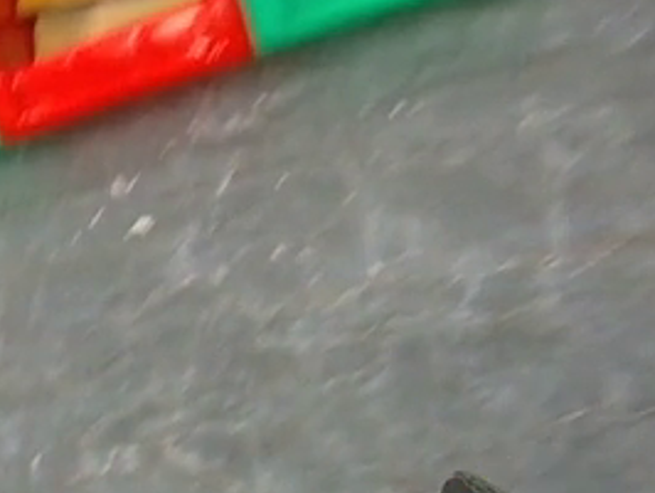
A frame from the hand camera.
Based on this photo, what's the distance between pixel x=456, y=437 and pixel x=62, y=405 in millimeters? approximately 159 millimeters
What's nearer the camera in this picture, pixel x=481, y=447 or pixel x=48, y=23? pixel x=481, y=447
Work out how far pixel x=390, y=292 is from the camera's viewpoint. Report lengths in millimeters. approximately 382 millimeters
